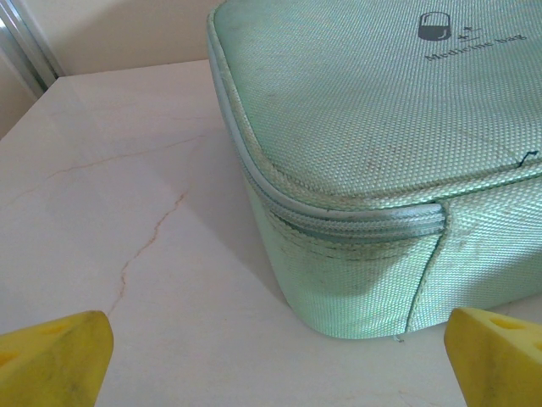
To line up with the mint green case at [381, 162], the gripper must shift right.
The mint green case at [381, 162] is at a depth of eleven centimetres.
